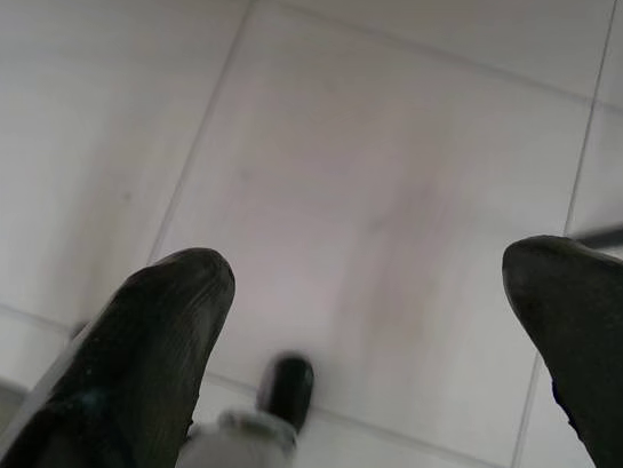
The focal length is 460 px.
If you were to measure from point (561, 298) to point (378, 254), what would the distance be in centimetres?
59.3

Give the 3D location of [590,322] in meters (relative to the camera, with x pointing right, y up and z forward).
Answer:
(0.045, -0.014, 0.072)

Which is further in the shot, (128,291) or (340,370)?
(340,370)

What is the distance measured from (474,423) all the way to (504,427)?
0.041 m

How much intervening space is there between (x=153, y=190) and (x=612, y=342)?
0.687 meters

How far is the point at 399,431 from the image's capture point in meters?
0.625

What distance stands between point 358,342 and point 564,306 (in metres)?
0.589

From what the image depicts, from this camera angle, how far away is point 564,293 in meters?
0.078

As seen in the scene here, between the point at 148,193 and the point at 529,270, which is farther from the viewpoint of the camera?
the point at 148,193

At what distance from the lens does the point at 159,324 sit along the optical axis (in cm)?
7.0

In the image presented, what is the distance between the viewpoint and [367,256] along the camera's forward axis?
668mm

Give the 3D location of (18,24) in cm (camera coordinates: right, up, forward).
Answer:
(-54.3, 38.9, 86.1)

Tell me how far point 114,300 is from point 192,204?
0.631 meters

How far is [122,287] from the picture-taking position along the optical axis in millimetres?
75

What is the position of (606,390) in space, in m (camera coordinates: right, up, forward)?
(0.046, -0.024, 0.070)

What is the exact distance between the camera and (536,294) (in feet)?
0.291

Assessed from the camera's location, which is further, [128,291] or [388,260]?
[388,260]

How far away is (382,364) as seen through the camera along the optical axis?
2.116ft

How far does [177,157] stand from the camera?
70.4 centimetres

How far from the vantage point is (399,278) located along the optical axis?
664mm

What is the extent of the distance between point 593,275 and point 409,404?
612 millimetres
